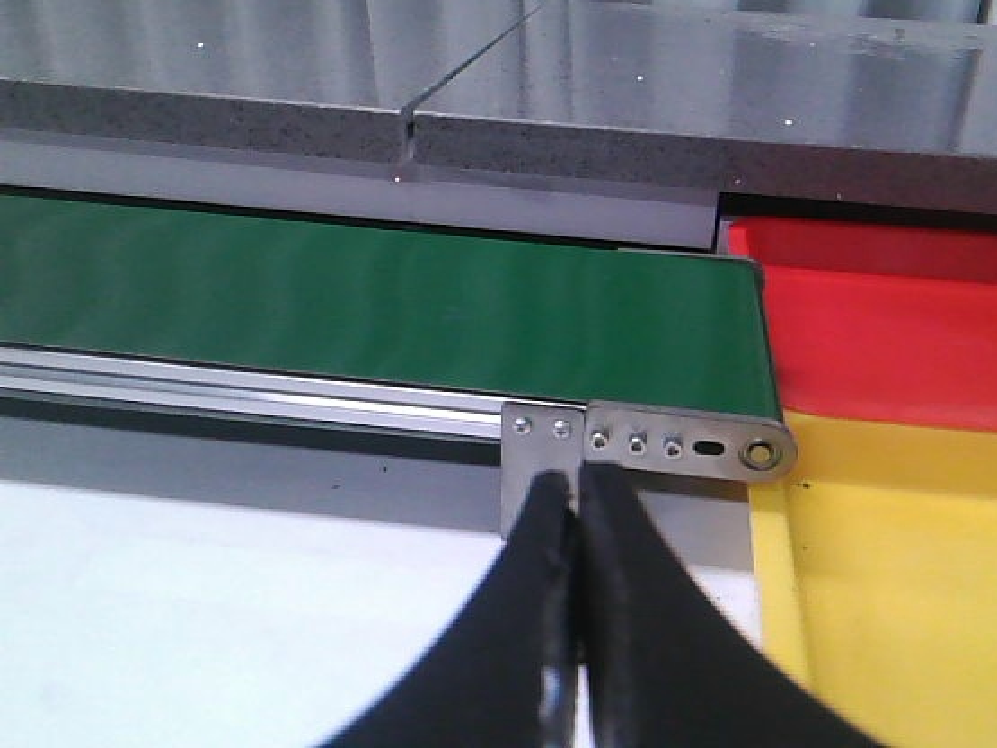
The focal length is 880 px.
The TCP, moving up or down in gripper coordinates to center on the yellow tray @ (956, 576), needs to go 0.161 m down.
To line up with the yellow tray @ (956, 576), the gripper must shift right.
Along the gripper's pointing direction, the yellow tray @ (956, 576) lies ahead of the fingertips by 0.200 m.
